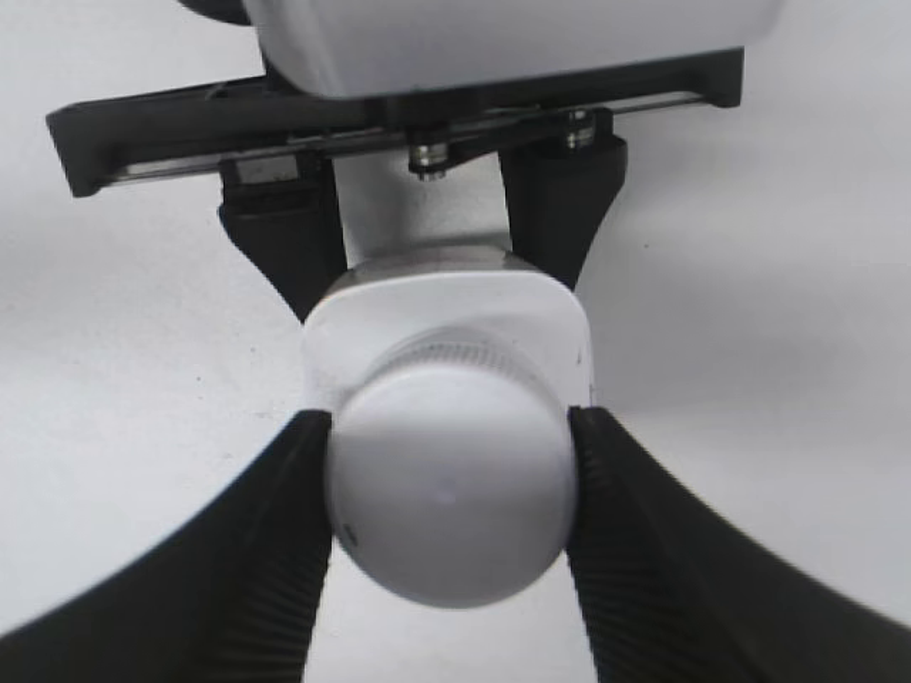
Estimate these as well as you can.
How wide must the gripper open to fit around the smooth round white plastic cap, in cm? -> 3.7 cm wide.
